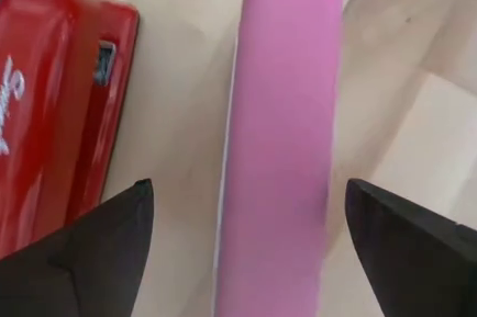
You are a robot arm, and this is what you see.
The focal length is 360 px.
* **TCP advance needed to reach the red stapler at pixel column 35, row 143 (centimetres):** 1.0
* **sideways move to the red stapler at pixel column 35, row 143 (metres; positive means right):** -0.070
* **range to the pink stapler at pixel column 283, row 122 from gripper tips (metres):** 0.025
